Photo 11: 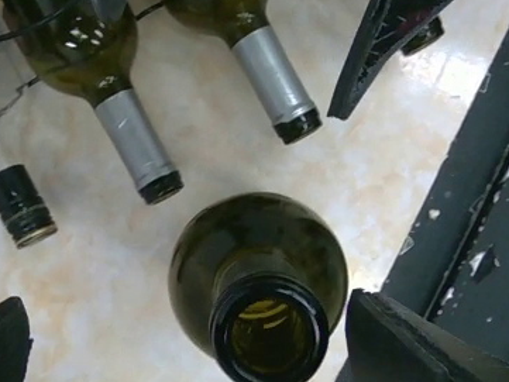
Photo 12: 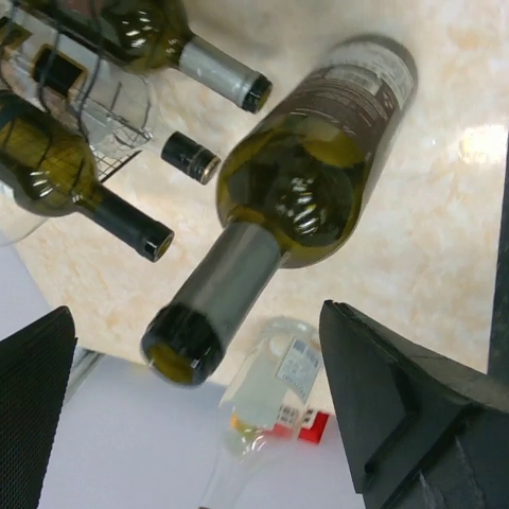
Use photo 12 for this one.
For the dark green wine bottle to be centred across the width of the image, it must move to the right.
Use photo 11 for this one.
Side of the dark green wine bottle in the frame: left.
